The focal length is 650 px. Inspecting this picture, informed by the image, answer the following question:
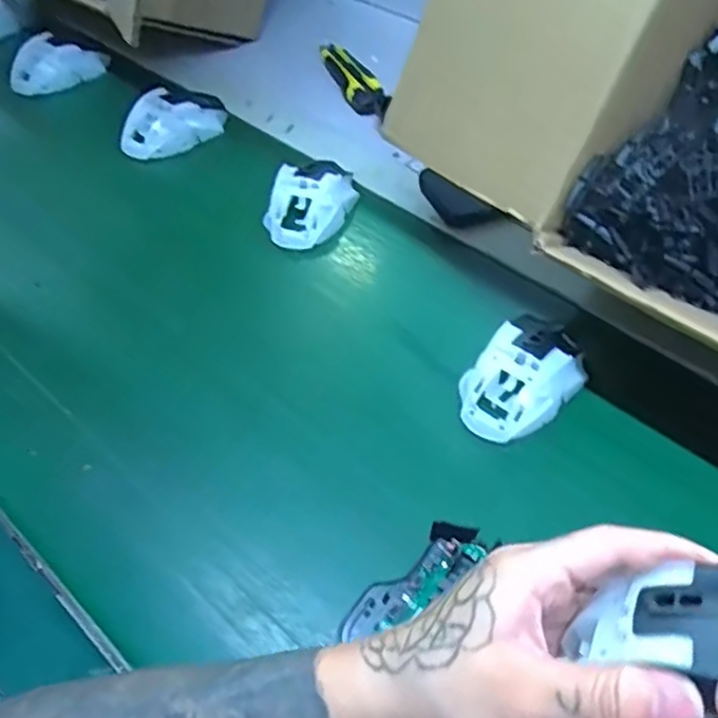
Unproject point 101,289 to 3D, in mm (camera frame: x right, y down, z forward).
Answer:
(-502, -133, 1314)

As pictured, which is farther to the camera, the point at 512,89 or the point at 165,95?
the point at 165,95

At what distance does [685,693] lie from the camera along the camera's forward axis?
0.648ft

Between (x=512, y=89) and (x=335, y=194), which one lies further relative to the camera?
(x=335, y=194)

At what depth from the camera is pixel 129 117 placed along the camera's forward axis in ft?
2.180

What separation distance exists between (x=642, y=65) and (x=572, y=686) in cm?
32.7

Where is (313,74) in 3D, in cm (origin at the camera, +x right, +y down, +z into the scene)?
(-5.4, -34.1, 80.7)

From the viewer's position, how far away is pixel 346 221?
23.60 inches

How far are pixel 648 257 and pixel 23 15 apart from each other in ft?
2.561

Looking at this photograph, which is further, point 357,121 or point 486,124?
point 357,121

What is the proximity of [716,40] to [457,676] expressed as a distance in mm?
403

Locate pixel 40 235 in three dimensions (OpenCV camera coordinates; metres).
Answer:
(-0.540, -0.207, 1.150)

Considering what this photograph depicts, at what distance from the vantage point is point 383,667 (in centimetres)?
25.0

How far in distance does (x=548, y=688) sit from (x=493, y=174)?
0.409 metres

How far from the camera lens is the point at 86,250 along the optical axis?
49.75 inches

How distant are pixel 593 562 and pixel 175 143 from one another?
59.1 cm

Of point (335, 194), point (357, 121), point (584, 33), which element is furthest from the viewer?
point (357, 121)

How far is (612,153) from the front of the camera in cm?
39.3

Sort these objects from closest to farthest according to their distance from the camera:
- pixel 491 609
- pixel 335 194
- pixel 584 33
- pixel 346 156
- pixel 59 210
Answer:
pixel 491 609
pixel 584 33
pixel 335 194
pixel 346 156
pixel 59 210

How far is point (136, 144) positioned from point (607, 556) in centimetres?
59.9

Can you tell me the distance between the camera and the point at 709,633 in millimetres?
216

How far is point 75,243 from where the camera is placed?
123.1 centimetres

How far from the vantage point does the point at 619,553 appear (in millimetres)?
250
